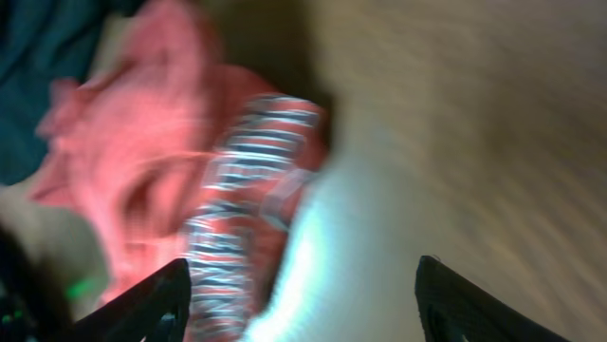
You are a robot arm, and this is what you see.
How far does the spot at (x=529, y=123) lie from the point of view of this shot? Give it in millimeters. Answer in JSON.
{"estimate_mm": 200}
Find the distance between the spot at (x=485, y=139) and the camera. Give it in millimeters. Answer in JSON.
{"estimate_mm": 208}
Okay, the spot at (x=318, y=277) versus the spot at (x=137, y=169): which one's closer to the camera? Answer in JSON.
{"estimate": "spot at (x=137, y=169)"}
